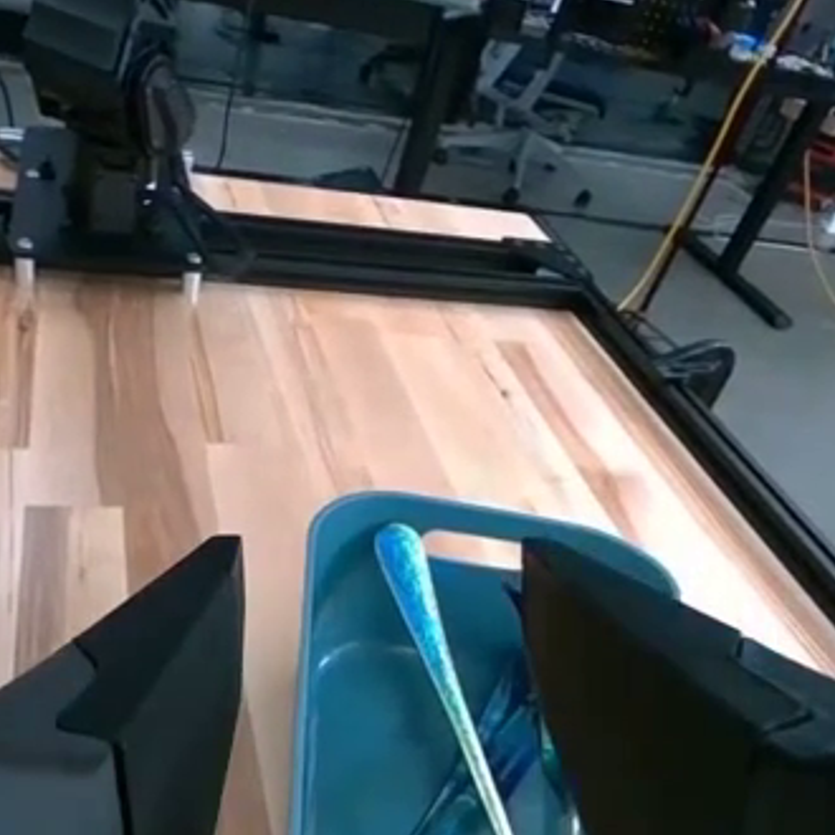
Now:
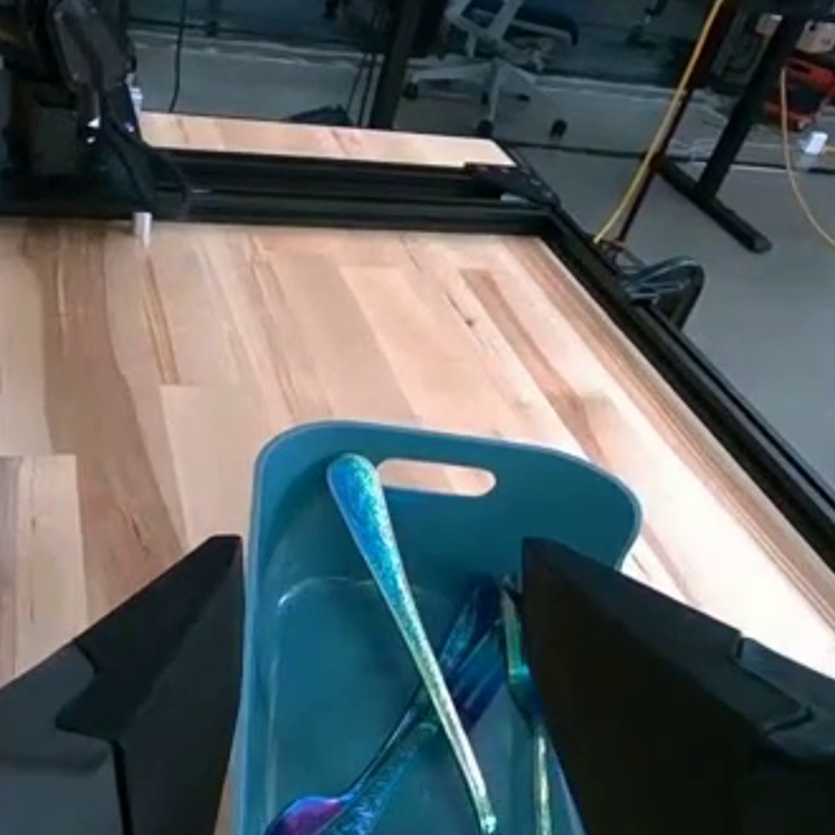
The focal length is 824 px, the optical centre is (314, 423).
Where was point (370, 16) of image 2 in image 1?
[403, 83]
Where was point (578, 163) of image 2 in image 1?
[601, 232]
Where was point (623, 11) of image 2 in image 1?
[651, 89]
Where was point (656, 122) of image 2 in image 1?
[681, 197]
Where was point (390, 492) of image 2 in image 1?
[435, 562]
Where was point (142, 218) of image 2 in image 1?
[192, 278]
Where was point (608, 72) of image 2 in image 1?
[634, 146]
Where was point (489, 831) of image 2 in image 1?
out of view
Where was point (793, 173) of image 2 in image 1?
[815, 252]
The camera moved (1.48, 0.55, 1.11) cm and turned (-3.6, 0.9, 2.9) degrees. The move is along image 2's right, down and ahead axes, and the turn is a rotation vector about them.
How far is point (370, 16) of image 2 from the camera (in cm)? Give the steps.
In image 1: (403, 83)
Lens distortion: small
Corrected for the turn = (403, 83) rotated by (3.6, -0.9, -2.9) degrees = (373, 17)
Disparity in x = 373 − 370 = 3 px, too small to triangulate
Depth by eye ≈ 344.6 cm
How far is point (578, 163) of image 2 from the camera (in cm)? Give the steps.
In image 1: (601, 232)
Lens distortion: small
Corrected for the turn = (601, 232) rotated by (3.6, -0.9, -2.9) degrees = (580, 164)
Disparity in x = 580 − 578 = 2 px, too small to triangulate
Depth by eye ≈ 314.3 cm
